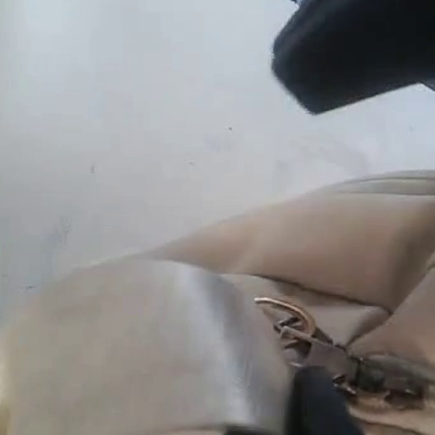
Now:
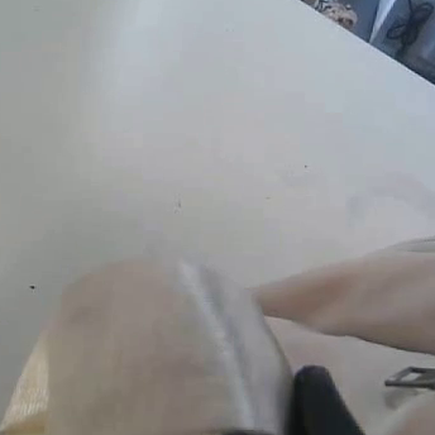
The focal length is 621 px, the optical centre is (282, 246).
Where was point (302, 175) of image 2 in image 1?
[227, 138]
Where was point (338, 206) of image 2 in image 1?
[265, 170]
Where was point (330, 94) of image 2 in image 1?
[253, 54]
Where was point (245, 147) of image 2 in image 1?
[165, 110]
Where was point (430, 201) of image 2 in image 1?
[358, 163]
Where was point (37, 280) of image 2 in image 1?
out of view
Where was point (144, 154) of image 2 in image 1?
[53, 119]
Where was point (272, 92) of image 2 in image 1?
[191, 52]
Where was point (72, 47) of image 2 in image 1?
out of view
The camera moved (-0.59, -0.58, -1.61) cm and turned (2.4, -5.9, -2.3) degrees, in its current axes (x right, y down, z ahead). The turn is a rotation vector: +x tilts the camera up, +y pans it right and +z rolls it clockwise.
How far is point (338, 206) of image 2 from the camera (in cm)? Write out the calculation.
Same point in image 1: (265, 170)
Lens distortion: small
With the camera's turn undone = (265, 170) rotated by (-2.4, 5.9, 2.3) degrees = (332, 197)
Shift in y = 197 - 206 = -9 px, too small to triangulate
Depth by eye ≈ 47.1 cm
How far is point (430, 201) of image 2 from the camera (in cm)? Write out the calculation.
Same point in image 1: (358, 163)
Lens distortion: small
With the camera's turn undone = (358, 163) rotated by (-2.4, 5.9, 2.3) degrees = (426, 193)
Shift in y = 193 - 201 = -8 px, too small to triangulate
Depth by eye ≈ 50.5 cm
